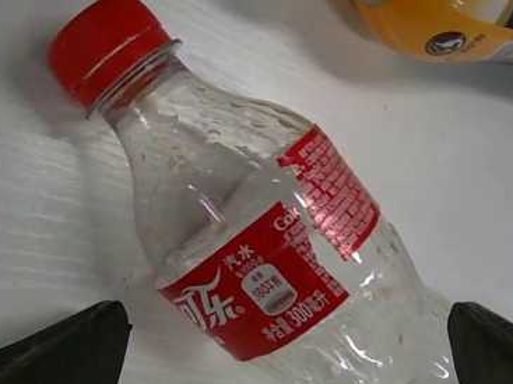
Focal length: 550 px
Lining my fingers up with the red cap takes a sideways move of four centimetres left.
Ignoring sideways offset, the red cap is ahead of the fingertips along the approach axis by four centimetres.
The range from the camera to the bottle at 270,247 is thirteen centimetres.
